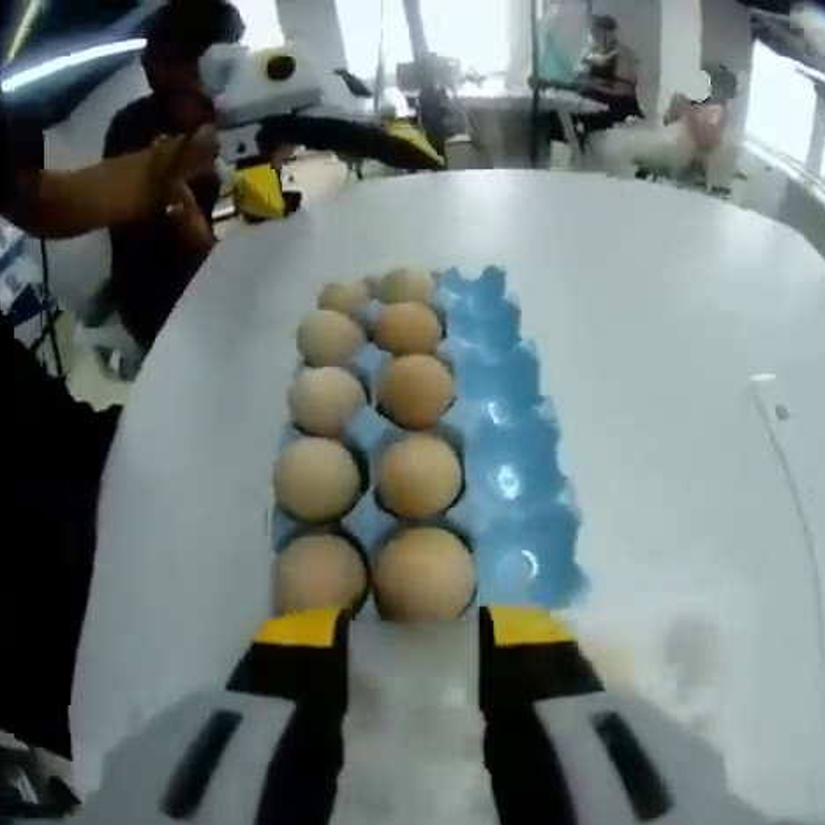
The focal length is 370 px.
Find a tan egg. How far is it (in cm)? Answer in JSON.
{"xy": [427, 572], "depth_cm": 13.4}
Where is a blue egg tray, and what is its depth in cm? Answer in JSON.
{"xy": [517, 519], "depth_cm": 16.5}
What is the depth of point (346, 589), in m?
0.141
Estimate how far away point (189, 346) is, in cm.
31.3
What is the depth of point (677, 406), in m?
0.211
